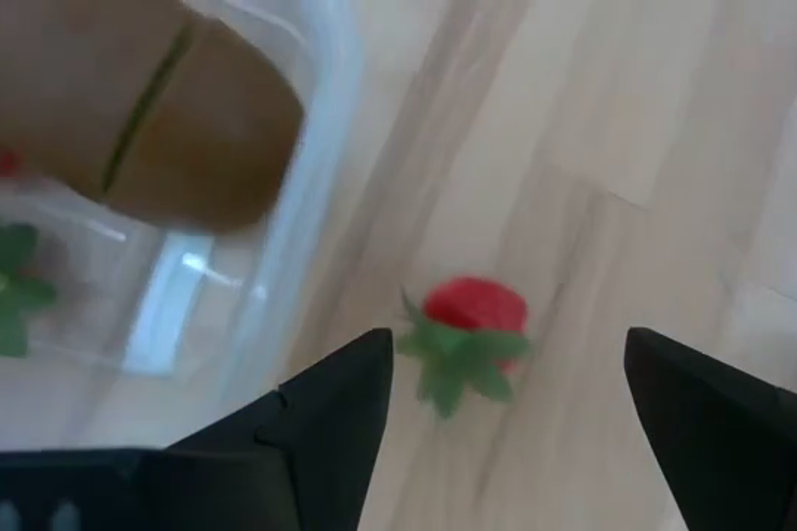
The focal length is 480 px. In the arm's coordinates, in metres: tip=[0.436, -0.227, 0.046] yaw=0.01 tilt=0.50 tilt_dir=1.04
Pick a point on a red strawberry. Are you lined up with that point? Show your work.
Red strawberry: pixel (471, 303)
Where the gripper would land: (466, 341)
Offset right in the picture ≈ 0.001 m
Offset up in the picture ≈ 0.012 m
Picture right, in the arm's axes = (cos(yaw), sin(yaw)) = (cos(0.01), sin(0.01)) = (1.000, 0.010)
Picture up, in the arm's axes = (-sin(yaw), cos(yaw)) = (-0.010, 1.000)
Move = offset right * picture right + offset up * picture up = 0.001 * (1.000, 0.010) + 0.012 * (-0.010, 1.000) = (0.001, 0.012) m
New position = tip + move = (0.436, -0.227) + (0.001, 0.012) = (0.437, -0.215) m
Length of the move = sqrt(0.001^2 + 0.012^2) = 0.012 m
Lined up (within 0.02 m)? 0.012 < 0.02, so yes
